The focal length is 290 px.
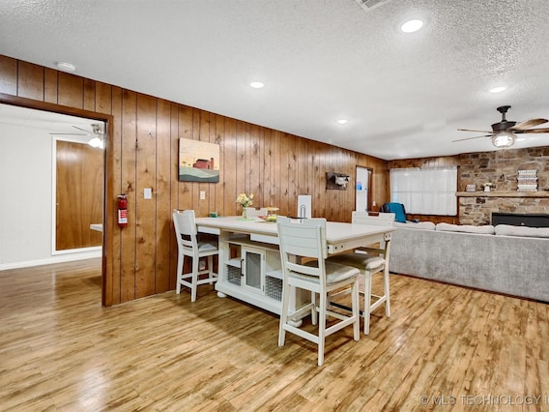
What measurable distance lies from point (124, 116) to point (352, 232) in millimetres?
2803

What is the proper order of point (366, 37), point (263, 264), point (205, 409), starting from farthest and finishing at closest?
point (263, 264) > point (366, 37) > point (205, 409)

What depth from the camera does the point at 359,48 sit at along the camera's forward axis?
2293 mm

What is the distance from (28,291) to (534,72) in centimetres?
604

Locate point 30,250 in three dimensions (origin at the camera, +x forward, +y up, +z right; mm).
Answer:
(4985, -739, -4085)

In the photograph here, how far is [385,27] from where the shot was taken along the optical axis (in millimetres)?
1992

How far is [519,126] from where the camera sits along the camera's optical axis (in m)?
3.50

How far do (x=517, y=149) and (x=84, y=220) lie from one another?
9.64 meters

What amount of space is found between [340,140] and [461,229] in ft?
9.89

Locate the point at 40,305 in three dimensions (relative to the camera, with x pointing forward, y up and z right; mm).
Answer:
(3219, -1076, -2537)

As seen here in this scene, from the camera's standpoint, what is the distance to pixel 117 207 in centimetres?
323

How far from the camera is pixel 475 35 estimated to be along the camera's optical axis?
205cm

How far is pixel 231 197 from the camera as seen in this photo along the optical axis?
4.37 m

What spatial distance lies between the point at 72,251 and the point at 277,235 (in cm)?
490

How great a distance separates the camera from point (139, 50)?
2.44 meters

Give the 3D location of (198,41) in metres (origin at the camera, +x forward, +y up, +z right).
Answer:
(2.26, 1.29, -0.59)

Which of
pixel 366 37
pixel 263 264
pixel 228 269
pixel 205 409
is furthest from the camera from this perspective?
pixel 228 269

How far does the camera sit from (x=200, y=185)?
4.01 meters

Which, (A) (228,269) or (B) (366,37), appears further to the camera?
(A) (228,269)

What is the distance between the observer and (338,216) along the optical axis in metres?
6.75

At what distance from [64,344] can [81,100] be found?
2299mm

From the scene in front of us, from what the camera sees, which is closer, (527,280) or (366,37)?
(366,37)
